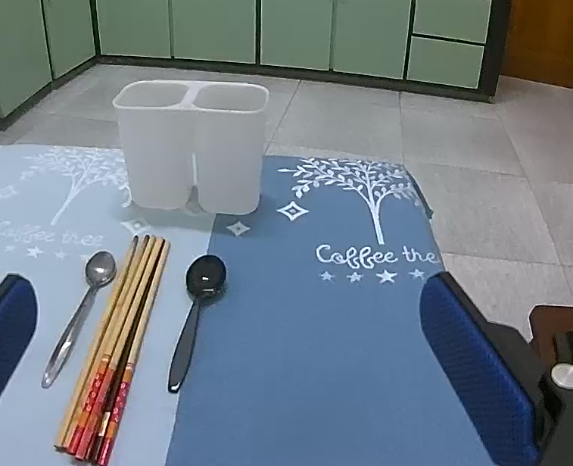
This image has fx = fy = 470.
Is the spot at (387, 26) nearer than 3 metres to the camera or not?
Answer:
Yes.
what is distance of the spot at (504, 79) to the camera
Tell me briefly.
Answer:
About 2.4 metres from the camera.
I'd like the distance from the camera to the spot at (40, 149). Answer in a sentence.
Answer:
I'd estimate 0.6 metres.
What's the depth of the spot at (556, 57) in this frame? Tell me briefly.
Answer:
Depth: 2.4 metres.
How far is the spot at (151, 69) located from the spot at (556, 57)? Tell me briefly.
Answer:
Approximately 2.4 metres.
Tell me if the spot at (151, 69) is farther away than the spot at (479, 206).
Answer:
Yes.
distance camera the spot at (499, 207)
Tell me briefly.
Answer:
1.4 metres or so.
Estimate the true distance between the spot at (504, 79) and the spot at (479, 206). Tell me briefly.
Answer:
About 1.4 metres apart.
